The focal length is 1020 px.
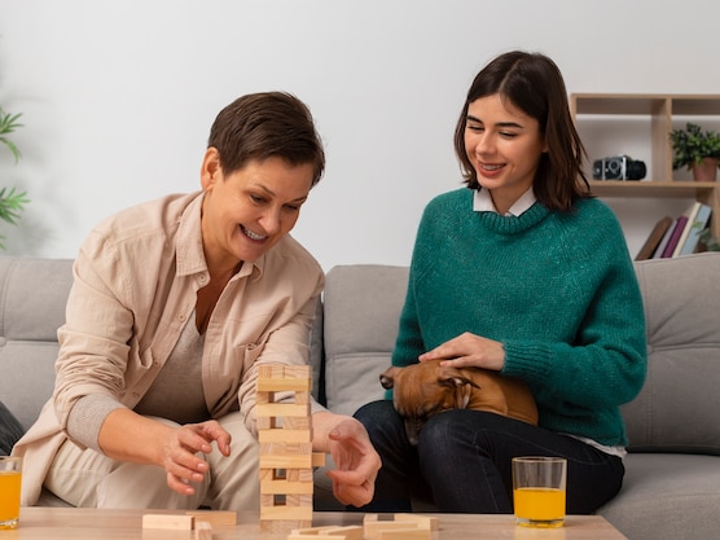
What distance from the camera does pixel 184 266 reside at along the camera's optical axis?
188cm

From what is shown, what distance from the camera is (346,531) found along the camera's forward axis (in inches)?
48.9

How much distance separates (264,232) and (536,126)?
683 mm

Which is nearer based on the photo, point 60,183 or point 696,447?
point 696,447

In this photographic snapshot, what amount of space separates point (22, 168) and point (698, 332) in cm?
273

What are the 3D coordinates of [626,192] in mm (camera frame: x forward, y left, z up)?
(4123, -1082, 316)

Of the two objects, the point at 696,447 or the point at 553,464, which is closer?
the point at 553,464

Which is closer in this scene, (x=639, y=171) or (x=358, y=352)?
(x=358, y=352)

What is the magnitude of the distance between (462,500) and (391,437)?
265 millimetres

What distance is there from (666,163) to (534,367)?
2374 mm

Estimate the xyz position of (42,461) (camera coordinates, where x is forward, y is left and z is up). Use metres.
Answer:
(1.82, 0.57, -0.34)

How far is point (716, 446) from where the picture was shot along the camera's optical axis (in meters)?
2.53

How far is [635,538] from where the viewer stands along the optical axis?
1.99m

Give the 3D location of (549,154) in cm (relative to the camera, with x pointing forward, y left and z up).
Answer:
(215, -40, 24)

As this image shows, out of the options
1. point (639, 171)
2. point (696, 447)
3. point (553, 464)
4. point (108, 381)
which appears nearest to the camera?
point (553, 464)

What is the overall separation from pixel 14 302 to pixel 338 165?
5.47ft

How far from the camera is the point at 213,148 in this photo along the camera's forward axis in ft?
5.96

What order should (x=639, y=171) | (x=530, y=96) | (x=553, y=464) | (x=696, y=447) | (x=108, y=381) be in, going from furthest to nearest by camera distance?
(x=639, y=171) > (x=696, y=447) > (x=530, y=96) > (x=108, y=381) > (x=553, y=464)

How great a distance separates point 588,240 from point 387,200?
2.01 meters

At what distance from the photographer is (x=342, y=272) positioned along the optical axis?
9.29 ft

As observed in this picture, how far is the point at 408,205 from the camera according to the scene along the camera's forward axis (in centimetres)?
408

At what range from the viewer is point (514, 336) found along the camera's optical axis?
6.95ft

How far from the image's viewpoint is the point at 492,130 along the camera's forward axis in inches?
83.8
